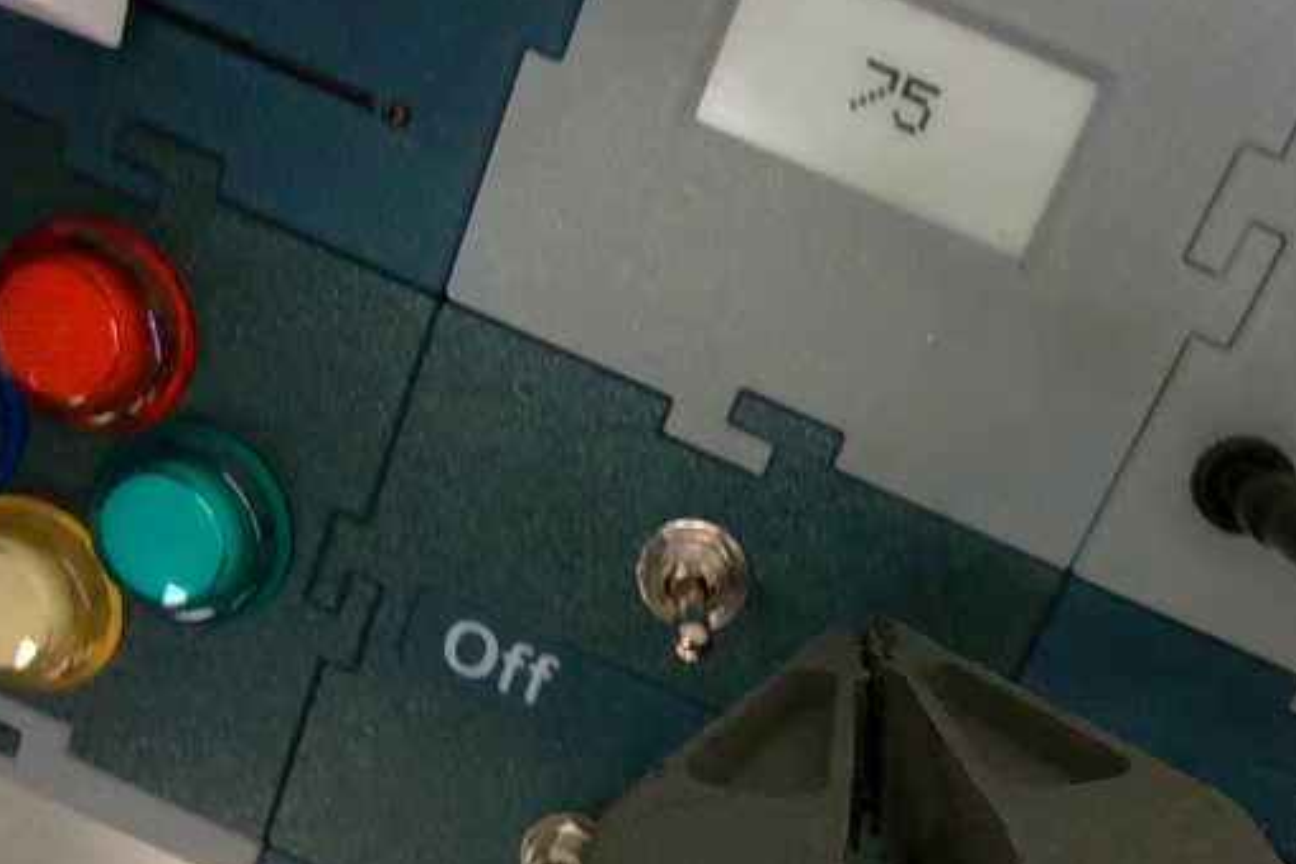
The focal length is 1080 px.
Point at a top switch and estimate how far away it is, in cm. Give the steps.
Location: (692, 580)
Edge pixels: (647, 539), (731, 623)
Size in pixels = sqrt((731 - 647)**2 + (623 - 539)**2) = 119 px
Physical size ~ 1.8 cm
Distance from the camera = focal length * physical size / size in pixels = 1080 * 1.8 / 119 = 16.3 cm
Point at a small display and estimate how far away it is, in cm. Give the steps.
Location: (898, 97)
Edge pixels: (726, 28), (1063, 171)
Size in pixels = sqrt((1063 - 726)**2 + (171 - 28)**2) = 366 px
Physical size ~ 4.9 cm
Distance from the camera = focal length * physical size / size in pixels = 1080 * 4.9 / 366 = 14.5 cm
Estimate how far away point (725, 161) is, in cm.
14.8
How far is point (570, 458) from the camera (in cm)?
16.0
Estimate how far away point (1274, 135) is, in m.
0.14
